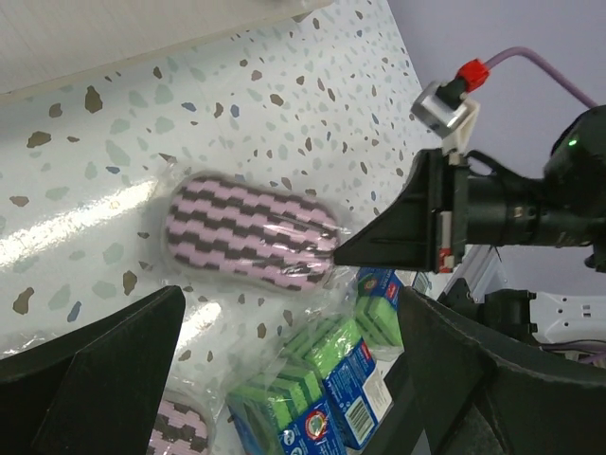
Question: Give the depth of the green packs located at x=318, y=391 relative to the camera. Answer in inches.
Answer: 13.5 inches

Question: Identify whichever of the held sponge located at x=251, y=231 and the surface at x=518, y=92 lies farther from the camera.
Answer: the surface at x=518, y=92

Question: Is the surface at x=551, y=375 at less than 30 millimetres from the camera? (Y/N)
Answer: N

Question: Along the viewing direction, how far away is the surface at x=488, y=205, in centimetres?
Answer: 28.7 centimetres

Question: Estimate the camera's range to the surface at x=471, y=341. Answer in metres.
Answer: 0.086 metres

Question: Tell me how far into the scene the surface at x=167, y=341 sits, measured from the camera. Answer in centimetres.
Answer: 13.0 centimetres

